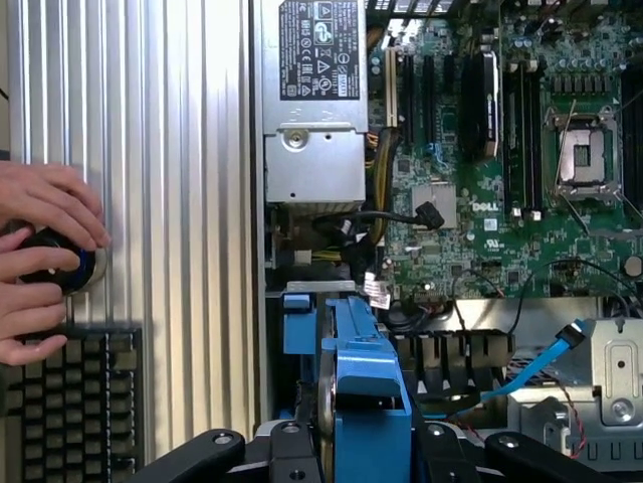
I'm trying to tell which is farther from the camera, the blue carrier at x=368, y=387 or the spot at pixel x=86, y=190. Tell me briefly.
Probably the spot at pixel x=86, y=190.
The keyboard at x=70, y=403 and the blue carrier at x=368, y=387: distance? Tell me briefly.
Looks like 393 millimeters.
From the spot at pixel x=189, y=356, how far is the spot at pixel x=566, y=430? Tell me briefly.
Looks like 341 millimeters.
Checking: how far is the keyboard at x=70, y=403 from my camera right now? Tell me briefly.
Depth: 378 millimeters.
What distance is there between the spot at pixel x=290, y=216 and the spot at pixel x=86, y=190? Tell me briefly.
The distance is about 234 millimeters.
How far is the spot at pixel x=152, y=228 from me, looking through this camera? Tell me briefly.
I'd estimate 419 millimeters.
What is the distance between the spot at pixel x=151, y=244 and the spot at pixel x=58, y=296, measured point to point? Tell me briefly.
Approximately 99 millimeters.
